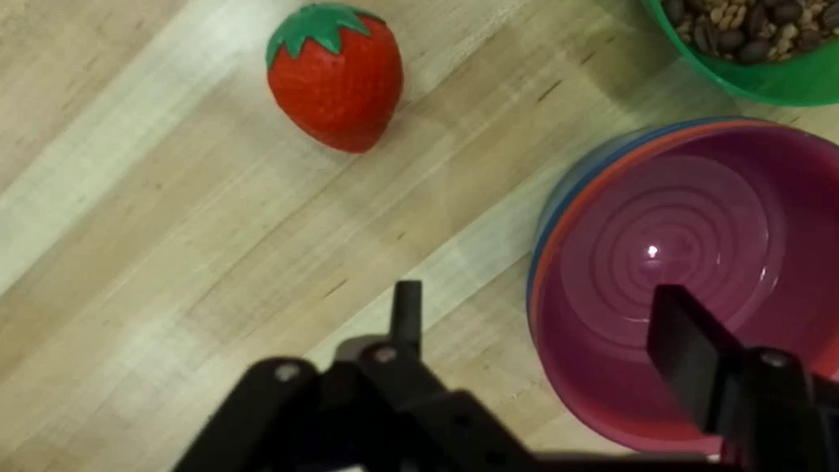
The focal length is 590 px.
### Would you mind estimating how wide the strawberry at [337, 82] is?
The strawberry at [337, 82] measures 45 millimetres across.

### How far off is the pink bowl at [643, 228] from whoever took this picture?
The pink bowl at [643, 228] is at a depth of 239 millimetres.

### What's the 3D distance the strawberry at [337, 82] to the pink bowl at [643, 228]?
The real-world distance between the strawberry at [337, 82] and the pink bowl at [643, 228] is approximately 134 millimetres.

